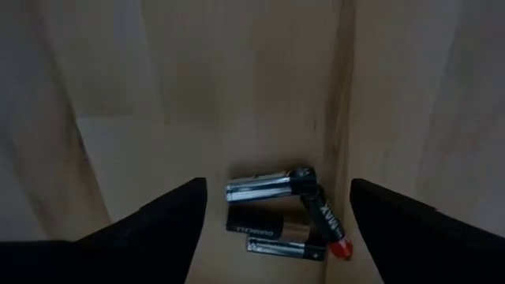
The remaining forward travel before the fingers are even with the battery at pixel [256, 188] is 19 millimeters.
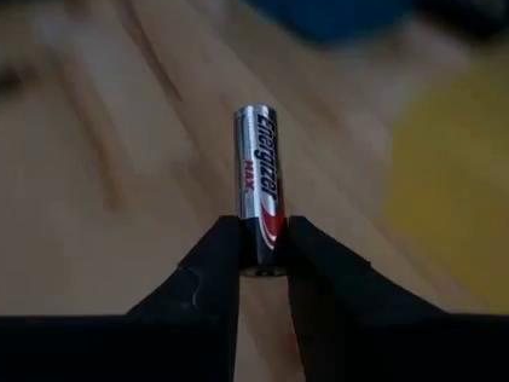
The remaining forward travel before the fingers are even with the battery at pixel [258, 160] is 6 millimeters.
